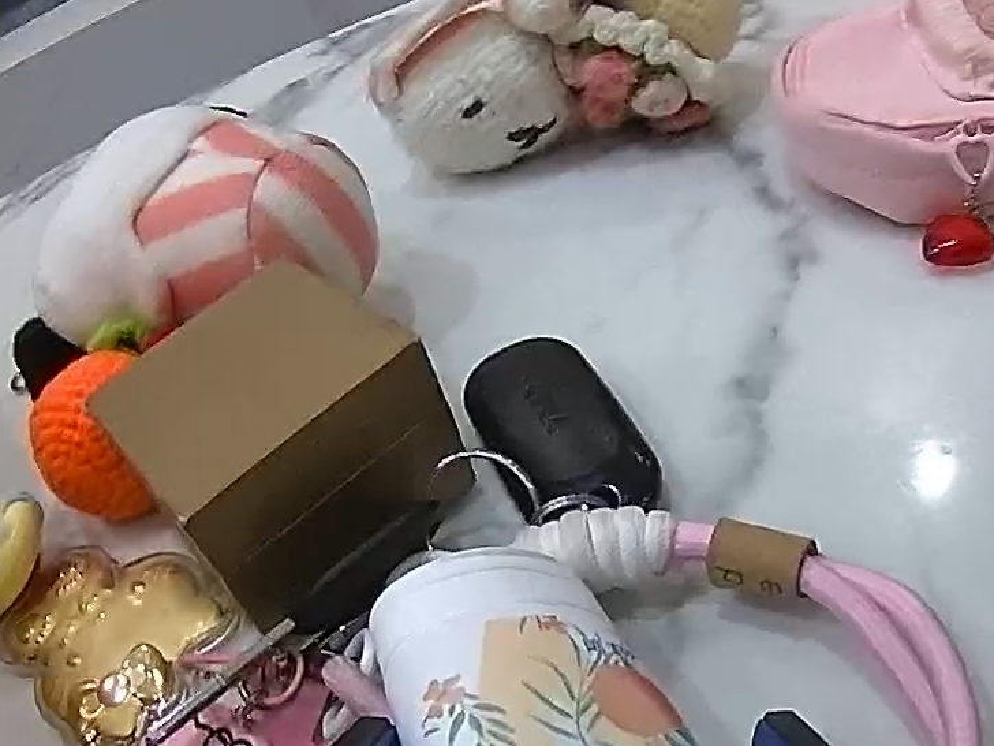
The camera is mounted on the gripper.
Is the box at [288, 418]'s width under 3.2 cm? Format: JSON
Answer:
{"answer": false}
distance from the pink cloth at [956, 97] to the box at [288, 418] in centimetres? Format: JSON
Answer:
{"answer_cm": 18.0}
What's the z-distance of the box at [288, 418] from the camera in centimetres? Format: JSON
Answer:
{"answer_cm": 18.4}
